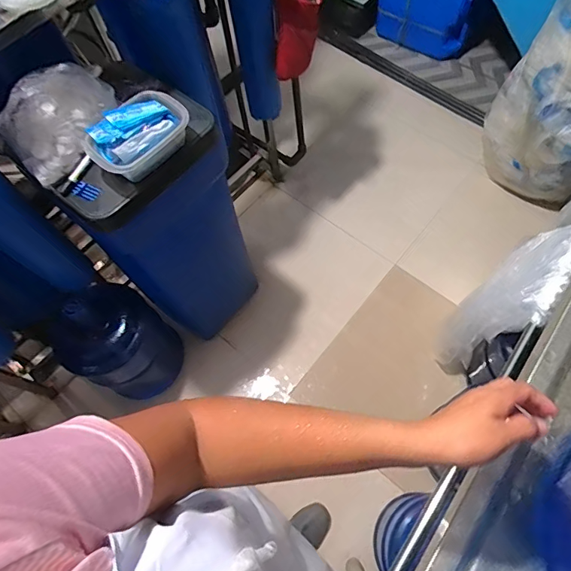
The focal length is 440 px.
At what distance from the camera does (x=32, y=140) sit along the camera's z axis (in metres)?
0.828

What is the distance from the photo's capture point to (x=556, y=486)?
41.7 cm

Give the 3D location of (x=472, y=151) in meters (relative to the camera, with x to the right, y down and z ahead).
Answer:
(0.754, -0.541, 1.708)

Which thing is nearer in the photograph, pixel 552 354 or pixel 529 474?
pixel 529 474

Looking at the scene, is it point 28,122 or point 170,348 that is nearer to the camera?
point 28,122

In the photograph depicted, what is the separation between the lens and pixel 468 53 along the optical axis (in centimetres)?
195.9

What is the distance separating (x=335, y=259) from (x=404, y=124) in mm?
672

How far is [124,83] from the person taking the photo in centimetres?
91.8

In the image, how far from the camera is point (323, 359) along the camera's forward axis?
4.811 ft

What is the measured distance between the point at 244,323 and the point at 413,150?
0.974 meters

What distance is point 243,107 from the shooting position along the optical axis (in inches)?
59.20

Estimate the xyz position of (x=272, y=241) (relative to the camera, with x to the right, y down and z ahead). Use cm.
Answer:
(-4.9, -17.8, 176.3)

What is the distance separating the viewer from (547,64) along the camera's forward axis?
4.048ft

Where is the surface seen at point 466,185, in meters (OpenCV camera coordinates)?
(0.660, -0.365, 1.544)

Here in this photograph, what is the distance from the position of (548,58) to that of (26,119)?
1.365 metres

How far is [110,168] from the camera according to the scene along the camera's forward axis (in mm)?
768

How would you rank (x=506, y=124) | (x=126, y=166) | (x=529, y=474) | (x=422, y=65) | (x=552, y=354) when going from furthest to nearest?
(x=422, y=65), (x=506, y=124), (x=126, y=166), (x=552, y=354), (x=529, y=474)

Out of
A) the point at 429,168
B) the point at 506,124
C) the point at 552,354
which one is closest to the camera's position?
the point at 552,354

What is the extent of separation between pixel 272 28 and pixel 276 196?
30.30 inches

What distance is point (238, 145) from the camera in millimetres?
1798

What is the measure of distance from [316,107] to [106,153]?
1.245 m

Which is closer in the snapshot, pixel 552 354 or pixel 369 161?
pixel 552 354

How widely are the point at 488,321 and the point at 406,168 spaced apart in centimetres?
90.2
